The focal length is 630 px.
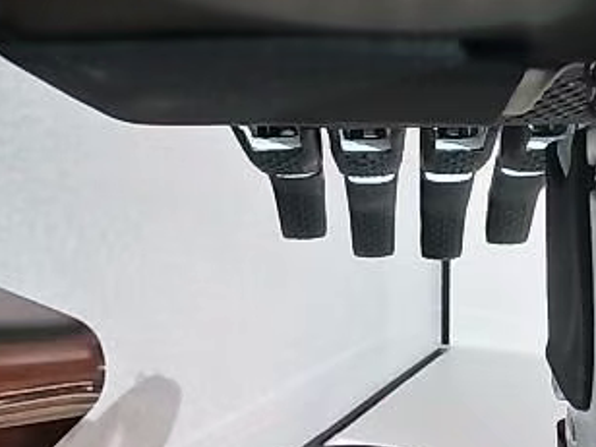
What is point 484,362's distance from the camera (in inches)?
62.95

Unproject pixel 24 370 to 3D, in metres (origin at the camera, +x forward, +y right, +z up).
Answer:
(0.325, -0.129, -0.072)

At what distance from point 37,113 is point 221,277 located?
34.5 cm

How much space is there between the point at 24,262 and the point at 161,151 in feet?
0.751

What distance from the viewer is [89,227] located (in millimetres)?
780

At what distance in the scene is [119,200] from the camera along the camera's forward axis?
0.813 meters

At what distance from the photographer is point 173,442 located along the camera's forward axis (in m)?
0.893

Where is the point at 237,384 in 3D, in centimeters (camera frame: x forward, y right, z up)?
(100.4, -9.4, -25.6)

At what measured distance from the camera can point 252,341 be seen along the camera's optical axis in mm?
1034

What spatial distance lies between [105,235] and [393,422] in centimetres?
73.3

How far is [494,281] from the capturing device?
169.1 cm

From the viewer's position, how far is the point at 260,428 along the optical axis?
1.054 metres

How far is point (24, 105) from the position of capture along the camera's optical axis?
714 millimetres

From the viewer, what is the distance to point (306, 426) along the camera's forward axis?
1.177 metres

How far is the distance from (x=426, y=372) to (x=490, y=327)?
0.983ft

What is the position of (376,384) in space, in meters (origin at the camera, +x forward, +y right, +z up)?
(1.428, 0.183, -0.377)

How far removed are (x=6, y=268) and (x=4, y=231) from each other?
0.038 metres
